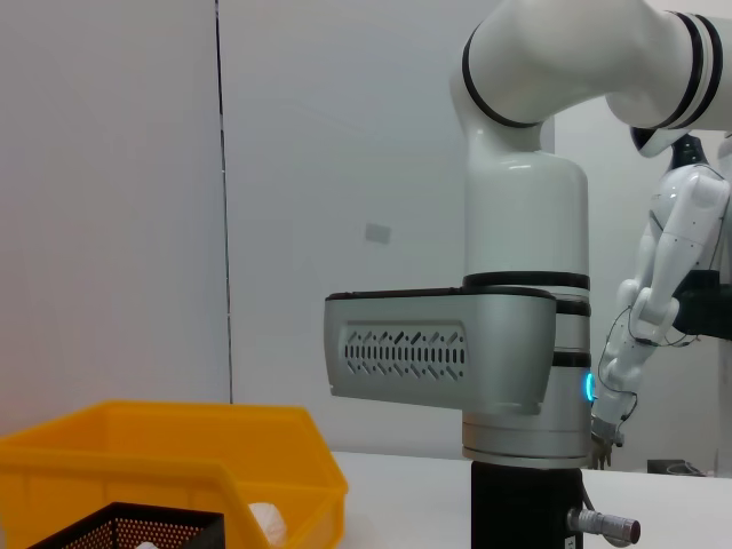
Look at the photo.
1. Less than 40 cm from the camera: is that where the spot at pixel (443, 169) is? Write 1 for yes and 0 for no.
0
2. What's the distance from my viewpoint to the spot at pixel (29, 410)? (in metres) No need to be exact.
0.58 m.
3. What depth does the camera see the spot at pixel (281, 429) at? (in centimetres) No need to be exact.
55 cm.
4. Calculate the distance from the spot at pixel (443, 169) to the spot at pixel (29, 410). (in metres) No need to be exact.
0.49 m.
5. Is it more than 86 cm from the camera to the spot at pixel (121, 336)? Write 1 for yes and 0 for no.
0
